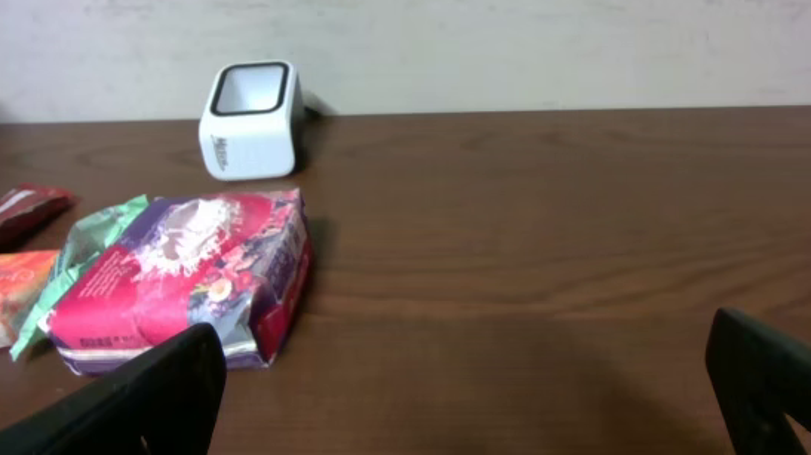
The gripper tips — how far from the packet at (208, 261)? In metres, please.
Approximately 0.244 metres.
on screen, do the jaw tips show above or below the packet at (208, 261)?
Below.
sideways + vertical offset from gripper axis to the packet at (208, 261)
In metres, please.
Left 0.150 metres / down 0.090 metres.
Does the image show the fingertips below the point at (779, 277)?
Yes.
